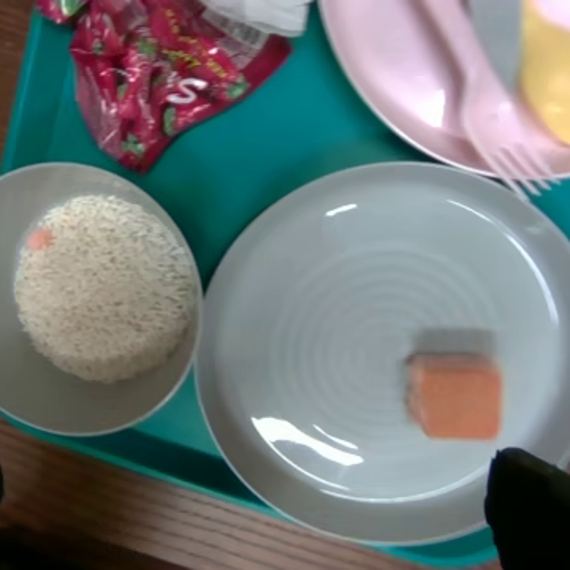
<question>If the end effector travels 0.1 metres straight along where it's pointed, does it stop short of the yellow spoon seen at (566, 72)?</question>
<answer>Yep</answer>
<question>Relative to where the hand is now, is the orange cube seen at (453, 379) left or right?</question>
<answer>Right</answer>
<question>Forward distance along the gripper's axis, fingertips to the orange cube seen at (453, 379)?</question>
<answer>12.0 centimetres</answer>
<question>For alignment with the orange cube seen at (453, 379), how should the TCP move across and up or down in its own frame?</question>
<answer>Right by 9.5 centimetres, then down by 6.8 centimetres</answer>
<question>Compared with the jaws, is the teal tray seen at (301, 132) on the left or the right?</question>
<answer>Right</answer>
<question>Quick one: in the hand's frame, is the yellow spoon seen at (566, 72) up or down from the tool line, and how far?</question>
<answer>Up by 5.9 centimetres</answer>
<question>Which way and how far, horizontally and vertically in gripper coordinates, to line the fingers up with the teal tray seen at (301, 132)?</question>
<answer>Right by 2.7 centimetres, then up by 3.1 centimetres</answer>
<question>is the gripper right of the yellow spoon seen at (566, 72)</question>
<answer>Nope</answer>
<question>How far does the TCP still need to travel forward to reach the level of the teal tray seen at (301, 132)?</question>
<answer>17.7 centimetres</answer>
